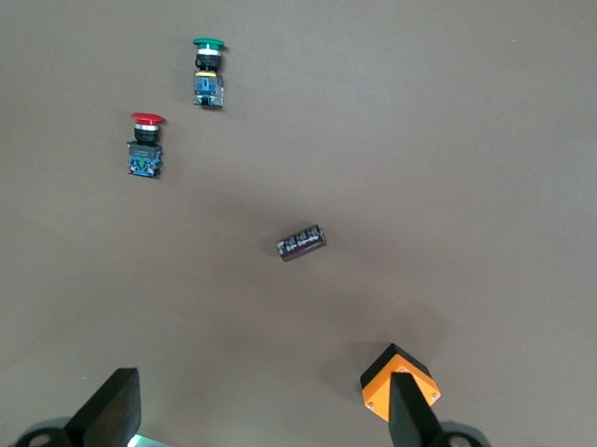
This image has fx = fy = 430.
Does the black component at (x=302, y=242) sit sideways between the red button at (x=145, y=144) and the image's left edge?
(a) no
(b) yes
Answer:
a
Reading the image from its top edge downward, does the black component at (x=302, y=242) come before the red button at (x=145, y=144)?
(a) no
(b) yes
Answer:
a
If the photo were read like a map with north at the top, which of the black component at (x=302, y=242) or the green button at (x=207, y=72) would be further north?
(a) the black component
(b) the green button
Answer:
b
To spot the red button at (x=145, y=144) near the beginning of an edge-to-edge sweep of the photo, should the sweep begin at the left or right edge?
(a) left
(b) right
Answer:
a
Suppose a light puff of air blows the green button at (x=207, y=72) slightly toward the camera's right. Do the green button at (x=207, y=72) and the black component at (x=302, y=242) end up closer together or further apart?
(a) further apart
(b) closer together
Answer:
b
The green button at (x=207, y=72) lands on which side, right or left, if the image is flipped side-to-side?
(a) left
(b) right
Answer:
b
